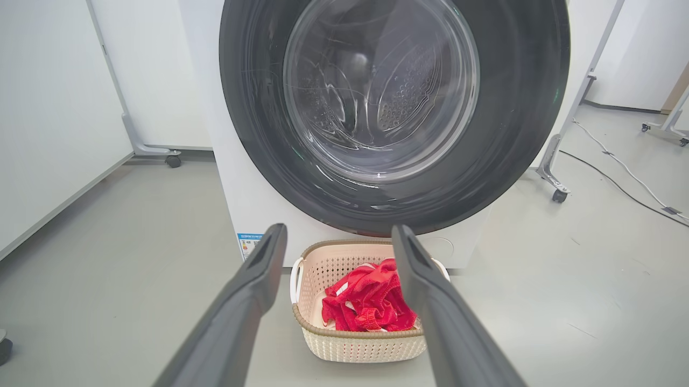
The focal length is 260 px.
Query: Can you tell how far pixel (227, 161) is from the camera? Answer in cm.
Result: ~50.9 cm
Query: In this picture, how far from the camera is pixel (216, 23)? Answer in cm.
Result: ~39.0 cm
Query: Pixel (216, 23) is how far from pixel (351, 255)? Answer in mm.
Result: ~496 mm
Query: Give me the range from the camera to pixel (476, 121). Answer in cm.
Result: ~41.6 cm
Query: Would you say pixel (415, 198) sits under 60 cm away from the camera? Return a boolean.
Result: true
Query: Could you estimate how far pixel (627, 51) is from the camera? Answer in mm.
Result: ~2296 mm
